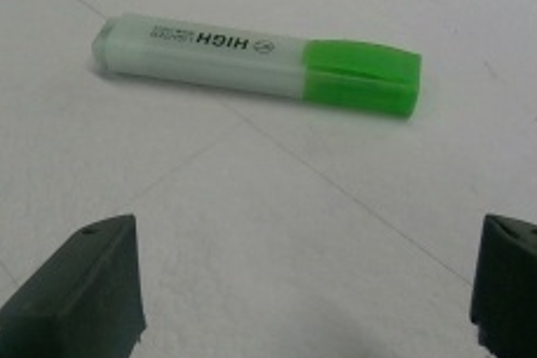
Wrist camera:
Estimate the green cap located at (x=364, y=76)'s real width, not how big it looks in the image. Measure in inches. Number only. 0.9
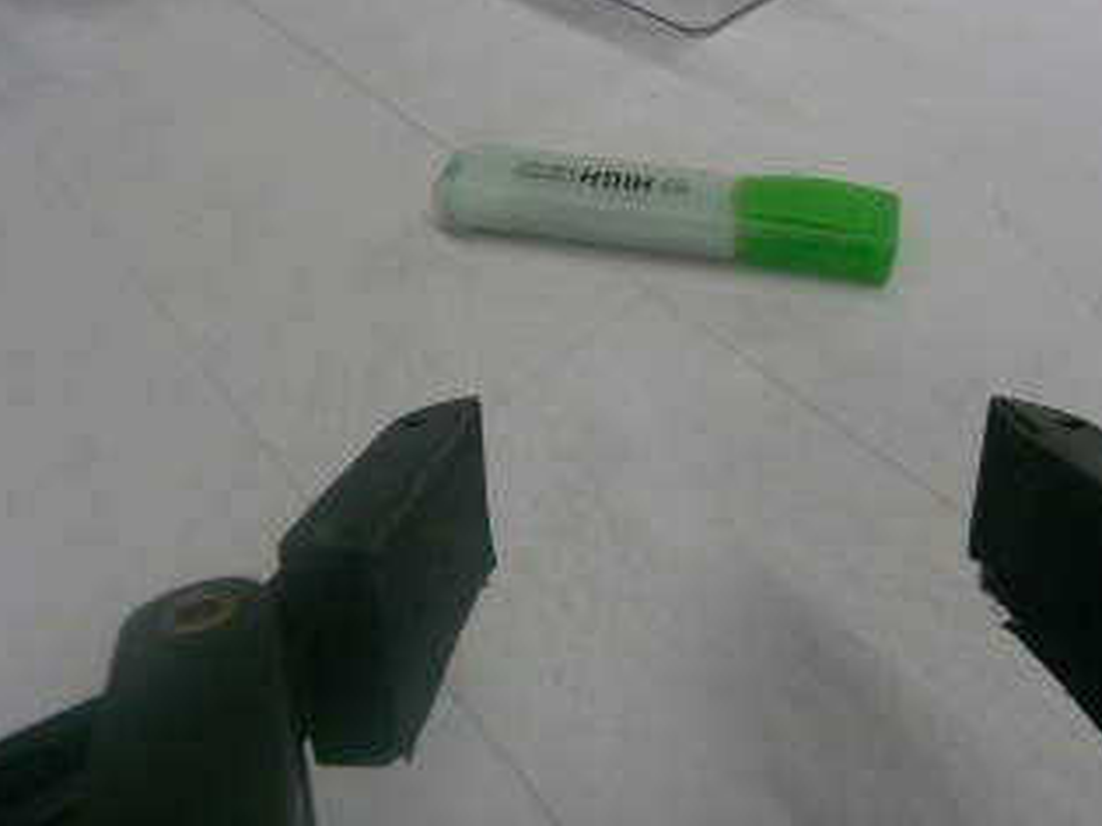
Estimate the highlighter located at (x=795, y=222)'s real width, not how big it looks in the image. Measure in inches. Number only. 0.8
